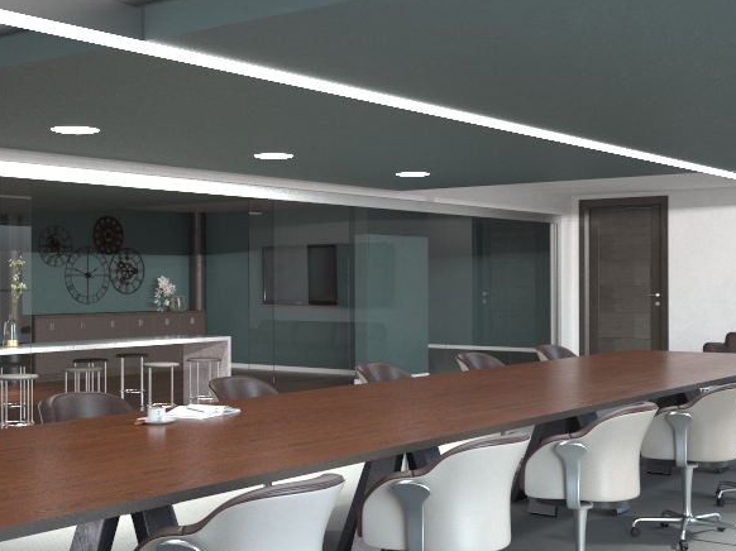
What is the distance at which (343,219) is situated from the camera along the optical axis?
952 centimetres

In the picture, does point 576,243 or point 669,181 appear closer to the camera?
point 669,181

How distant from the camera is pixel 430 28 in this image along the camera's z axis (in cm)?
354

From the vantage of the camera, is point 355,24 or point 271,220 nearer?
point 355,24

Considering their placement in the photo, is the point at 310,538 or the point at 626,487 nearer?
the point at 310,538

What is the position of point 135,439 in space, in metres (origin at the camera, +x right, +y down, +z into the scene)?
(-0.78, 0.55, 3.75)

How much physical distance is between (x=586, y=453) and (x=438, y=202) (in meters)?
6.52

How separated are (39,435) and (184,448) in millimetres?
617

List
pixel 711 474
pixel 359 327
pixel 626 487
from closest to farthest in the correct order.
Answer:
pixel 626 487
pixel 711 474
pixel 359 327

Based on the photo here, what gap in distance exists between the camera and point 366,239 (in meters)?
9.78

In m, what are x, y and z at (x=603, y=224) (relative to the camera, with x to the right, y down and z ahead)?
(2.64, -0.57, 12.66)

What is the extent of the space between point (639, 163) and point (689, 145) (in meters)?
1.01

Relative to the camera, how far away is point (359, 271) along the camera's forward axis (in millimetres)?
9703

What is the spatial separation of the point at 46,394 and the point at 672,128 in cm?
825

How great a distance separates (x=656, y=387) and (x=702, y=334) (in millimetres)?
6706

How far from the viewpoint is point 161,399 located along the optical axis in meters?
11.6

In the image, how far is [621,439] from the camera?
14.0 ft

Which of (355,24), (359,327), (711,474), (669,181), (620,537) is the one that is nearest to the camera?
(355,24)

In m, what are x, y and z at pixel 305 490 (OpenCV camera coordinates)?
(-0.15, 0.51, 2.63)

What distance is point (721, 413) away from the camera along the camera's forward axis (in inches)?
205

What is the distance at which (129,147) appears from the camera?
6605 millimetres

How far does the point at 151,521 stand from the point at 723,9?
232 centimetres

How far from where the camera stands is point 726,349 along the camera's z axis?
10.8 meters
